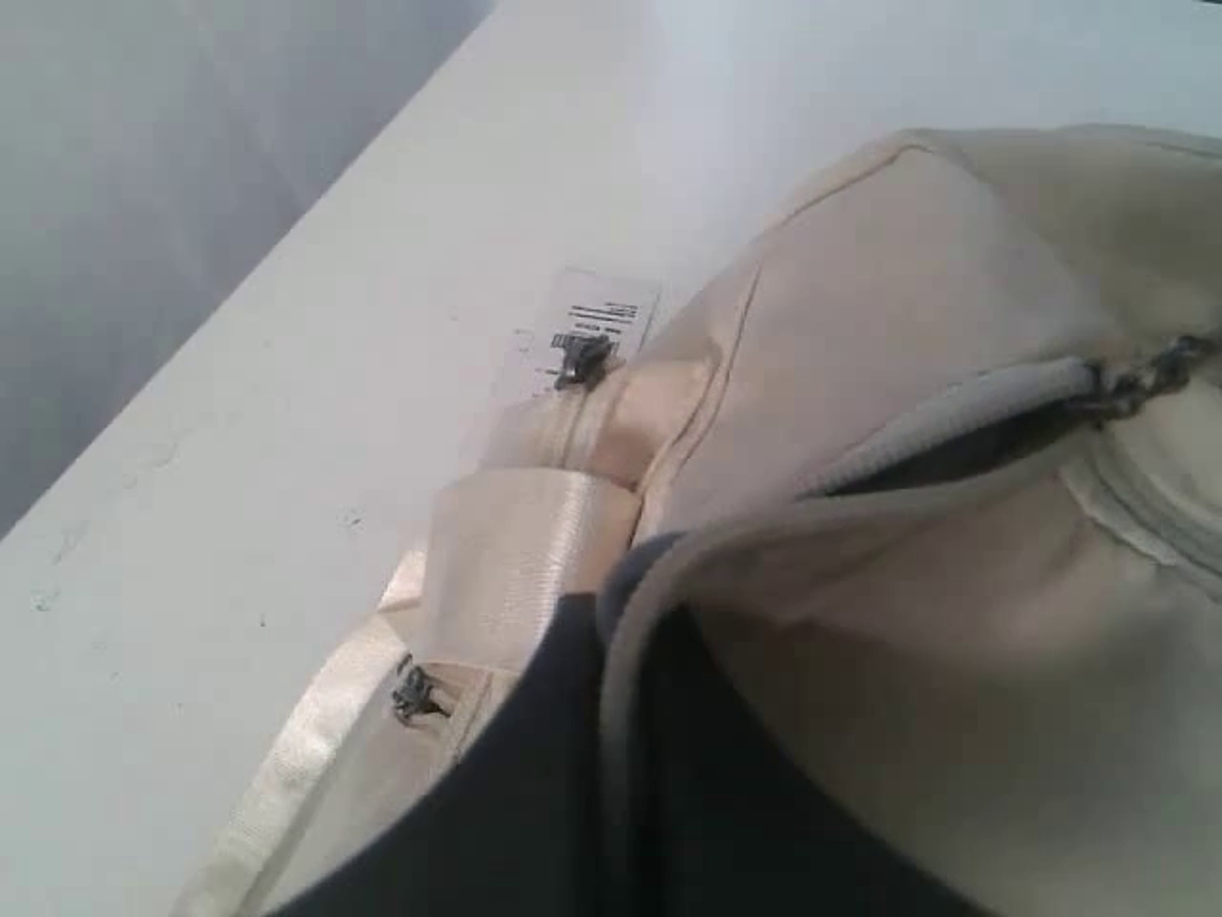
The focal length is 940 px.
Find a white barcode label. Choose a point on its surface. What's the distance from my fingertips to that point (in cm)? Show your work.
Where the fingertips would meet: pixel (620, 666), depth ≈ 12.0 cm
White barcode label: pixel (592, 304), depth ≈ 45.7 cm
Ahead = object depth − fingertip depth = 45.7 − 12.0 = 33.7 cm
Right of the fingertips ≈ -0.9 cm
Down from the fingertips ≈ -8.6 cm
Distance = √(ahead² + right² + down²) = √(33.7² + (-0.9)² + (-8.6)²) = 34.8 cm
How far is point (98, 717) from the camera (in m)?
0.367
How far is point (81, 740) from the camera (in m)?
0.362
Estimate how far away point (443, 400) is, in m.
0.438
